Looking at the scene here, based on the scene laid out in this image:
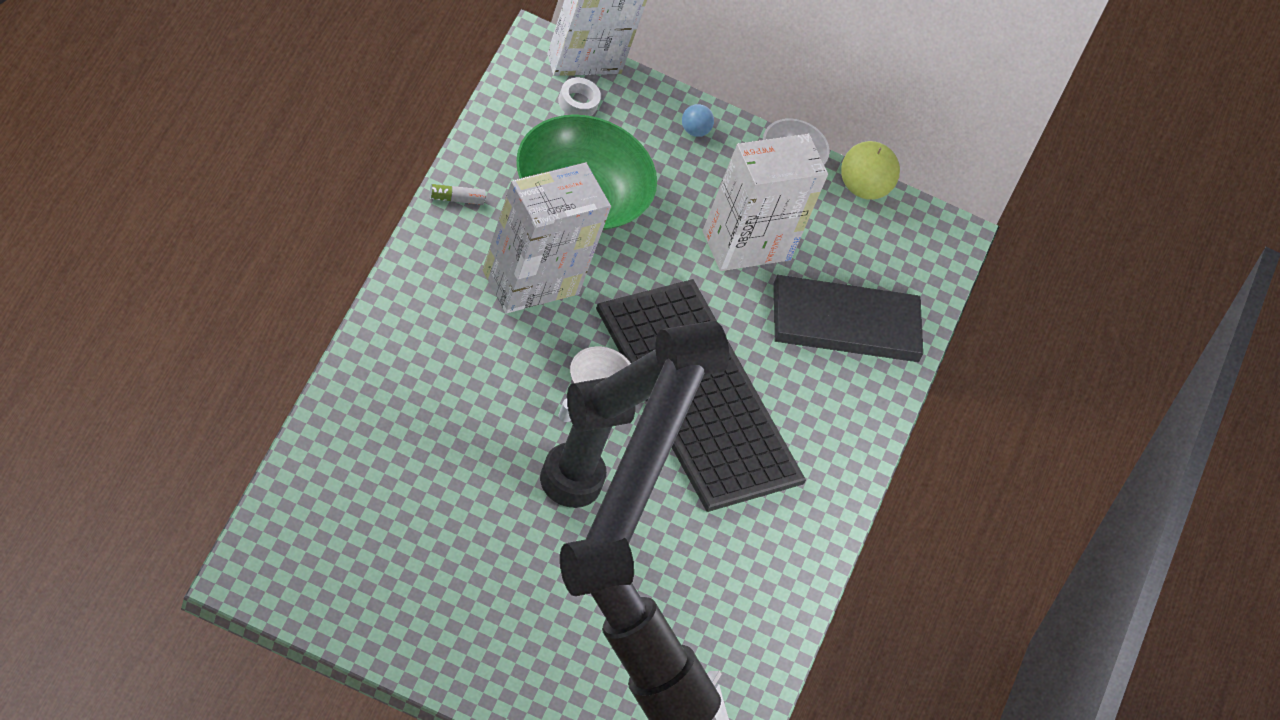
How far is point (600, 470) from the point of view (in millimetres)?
4242

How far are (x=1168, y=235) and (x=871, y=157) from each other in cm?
129.7

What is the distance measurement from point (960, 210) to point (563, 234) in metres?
0.599

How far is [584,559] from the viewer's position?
12.343ft

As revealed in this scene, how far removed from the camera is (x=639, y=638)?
380.4 cm

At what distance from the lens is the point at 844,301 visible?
448.9 cm

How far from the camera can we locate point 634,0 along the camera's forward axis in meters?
4.531

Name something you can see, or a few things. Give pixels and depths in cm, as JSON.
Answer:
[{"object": "box", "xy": [847, 318], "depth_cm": 447.5}]

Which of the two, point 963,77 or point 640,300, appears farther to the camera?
point 963,77

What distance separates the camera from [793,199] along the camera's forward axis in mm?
4420

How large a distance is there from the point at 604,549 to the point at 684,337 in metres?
0.243

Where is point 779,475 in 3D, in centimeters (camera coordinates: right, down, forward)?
(16.1, 13.3, 431.9)

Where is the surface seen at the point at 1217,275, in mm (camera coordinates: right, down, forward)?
(885, -129, 5731)

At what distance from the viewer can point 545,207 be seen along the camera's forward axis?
4269 millimetres

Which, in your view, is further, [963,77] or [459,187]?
[963,77]

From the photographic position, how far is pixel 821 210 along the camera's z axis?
4.592 metres

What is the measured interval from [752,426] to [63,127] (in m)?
1.466

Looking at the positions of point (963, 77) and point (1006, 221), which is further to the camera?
point (1006, 221)
